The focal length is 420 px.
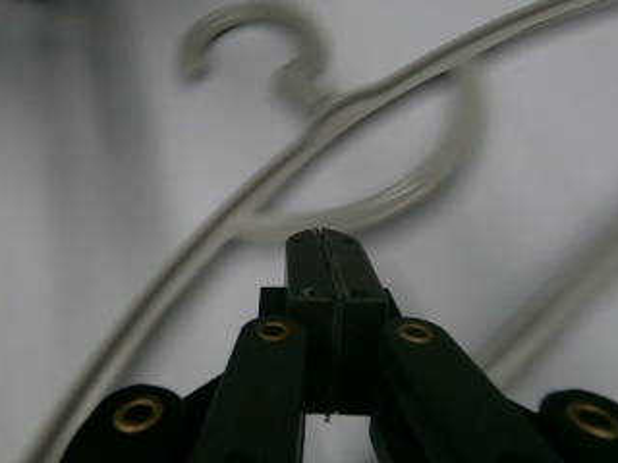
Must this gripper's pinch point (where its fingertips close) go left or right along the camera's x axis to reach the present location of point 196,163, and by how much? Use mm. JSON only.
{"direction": "left", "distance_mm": 45}

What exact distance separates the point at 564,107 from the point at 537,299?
0.08 meters

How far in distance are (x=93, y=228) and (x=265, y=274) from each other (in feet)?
0.23

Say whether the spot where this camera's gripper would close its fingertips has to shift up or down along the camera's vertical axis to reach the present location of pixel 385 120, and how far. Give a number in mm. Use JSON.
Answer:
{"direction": "up", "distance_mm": 53}

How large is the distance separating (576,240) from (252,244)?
11.1 cm

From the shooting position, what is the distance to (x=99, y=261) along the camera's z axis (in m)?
0.14

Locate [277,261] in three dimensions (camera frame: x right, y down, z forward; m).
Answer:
(-0.011, 0.010, 0.139)

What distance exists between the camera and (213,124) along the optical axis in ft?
0.56

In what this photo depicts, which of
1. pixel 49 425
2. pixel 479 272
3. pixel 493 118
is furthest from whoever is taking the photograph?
pixel 493 118

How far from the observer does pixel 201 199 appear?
156mm

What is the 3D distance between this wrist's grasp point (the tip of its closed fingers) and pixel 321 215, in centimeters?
3.9

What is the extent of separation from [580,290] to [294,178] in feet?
0.34

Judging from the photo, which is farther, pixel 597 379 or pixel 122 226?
pixel 122 226

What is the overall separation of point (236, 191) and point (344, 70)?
7.4 centimetres

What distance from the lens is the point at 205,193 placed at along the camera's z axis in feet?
0.52

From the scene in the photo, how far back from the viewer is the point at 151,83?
0.18 metres

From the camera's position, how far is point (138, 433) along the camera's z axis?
0.05 m

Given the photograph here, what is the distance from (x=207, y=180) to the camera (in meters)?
0.16

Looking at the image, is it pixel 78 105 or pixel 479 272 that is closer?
pixel 479 272

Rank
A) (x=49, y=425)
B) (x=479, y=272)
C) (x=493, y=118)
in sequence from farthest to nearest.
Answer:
1. (x=493, y=118)
2. (x=479, y=272)
3. (x=49, y=425)

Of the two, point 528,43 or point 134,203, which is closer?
point 134,203

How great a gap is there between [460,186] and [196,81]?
0.12 m

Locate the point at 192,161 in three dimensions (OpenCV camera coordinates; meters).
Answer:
(-0.046, -0.028, 0.163)

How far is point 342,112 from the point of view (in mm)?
173

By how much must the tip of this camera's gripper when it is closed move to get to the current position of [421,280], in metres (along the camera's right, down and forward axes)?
(0.037, 0.008, 0.030)

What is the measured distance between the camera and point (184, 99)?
176 millimetres

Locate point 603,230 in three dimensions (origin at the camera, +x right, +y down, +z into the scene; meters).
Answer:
(0.100, 0.000, 0.151)
